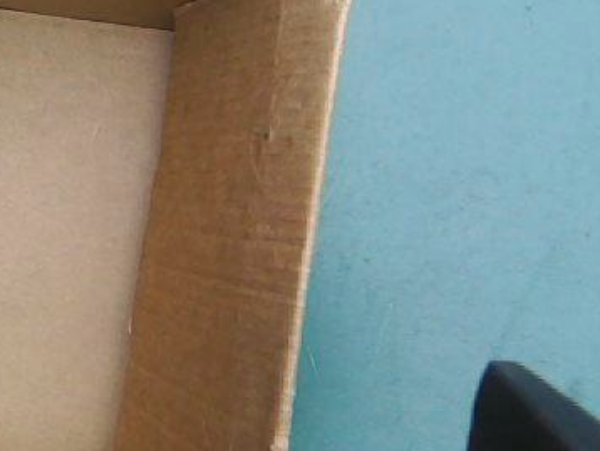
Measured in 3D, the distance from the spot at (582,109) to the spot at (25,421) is 0.237 metres.
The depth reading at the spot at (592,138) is 0.324 metres.
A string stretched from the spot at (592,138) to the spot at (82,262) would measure 0.196 metres.
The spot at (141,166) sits 0.305 metres from the camera.
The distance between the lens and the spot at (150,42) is 0.307 metres.
